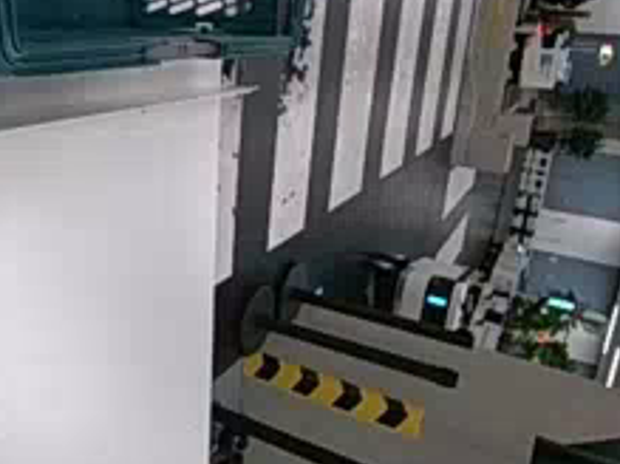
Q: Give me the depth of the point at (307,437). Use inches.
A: 108.8 inches
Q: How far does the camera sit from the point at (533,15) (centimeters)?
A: 915.3 centimeters
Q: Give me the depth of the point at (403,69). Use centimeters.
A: 422.5 centimeters
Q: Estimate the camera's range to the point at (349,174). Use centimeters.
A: 366.1 centimeters
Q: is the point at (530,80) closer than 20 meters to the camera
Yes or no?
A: Yes
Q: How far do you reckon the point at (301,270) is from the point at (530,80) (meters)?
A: 6.654 meters
